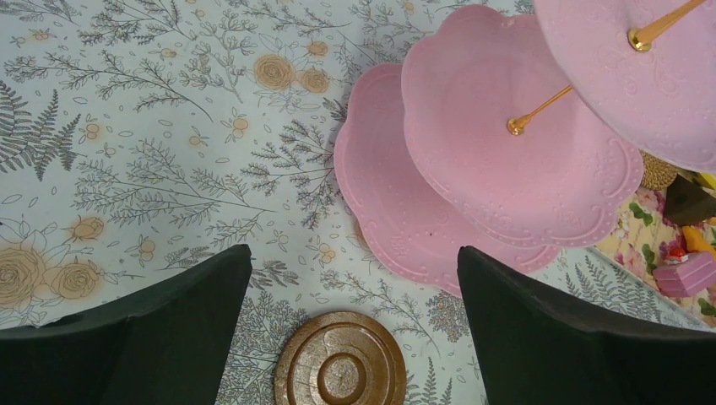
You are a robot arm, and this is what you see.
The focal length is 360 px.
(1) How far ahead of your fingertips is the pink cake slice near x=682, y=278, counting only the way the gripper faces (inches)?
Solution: about 4.4 inches
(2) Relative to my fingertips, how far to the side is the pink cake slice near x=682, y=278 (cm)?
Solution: 35.8 centimeters to the right
